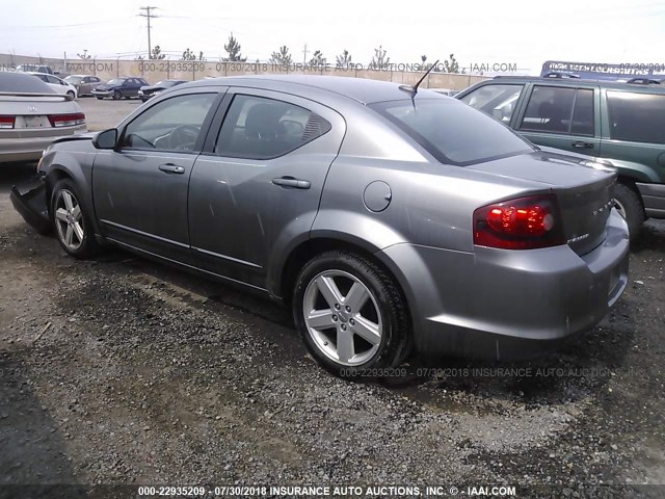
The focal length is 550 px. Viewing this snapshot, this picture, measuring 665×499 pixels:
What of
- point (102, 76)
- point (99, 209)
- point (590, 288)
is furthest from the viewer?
point (102, 76)

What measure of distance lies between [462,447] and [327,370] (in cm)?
90

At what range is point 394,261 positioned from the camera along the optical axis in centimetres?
271

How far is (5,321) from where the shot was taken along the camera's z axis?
12.0 ft

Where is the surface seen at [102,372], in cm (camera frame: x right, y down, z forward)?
(-129, 69, 307)

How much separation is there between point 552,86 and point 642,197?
150 cm

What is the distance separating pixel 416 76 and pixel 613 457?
45.1 m

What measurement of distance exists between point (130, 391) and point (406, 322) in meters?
1.51

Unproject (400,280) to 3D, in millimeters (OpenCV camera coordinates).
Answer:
(340, 153, 2723)

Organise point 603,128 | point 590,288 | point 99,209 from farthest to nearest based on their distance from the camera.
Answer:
1. point 603,128
2. point 99,209
3. point 590,288

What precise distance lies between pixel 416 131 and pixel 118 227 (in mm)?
2515

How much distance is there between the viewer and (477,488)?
2271 mm

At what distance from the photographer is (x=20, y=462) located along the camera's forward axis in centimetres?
236

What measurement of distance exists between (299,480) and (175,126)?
8.94 feet

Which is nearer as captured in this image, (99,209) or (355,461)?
(355,461)

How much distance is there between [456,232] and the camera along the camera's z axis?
254cm

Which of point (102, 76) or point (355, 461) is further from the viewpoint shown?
point (102, 76)

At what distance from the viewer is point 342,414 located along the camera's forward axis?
275cm

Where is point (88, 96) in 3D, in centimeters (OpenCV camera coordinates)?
(-1635, -1029, 3662)

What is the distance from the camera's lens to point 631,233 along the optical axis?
565cm

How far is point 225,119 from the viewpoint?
3580mm

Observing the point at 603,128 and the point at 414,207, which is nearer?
the point at 414,207

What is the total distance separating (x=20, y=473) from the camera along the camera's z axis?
7.53 feet
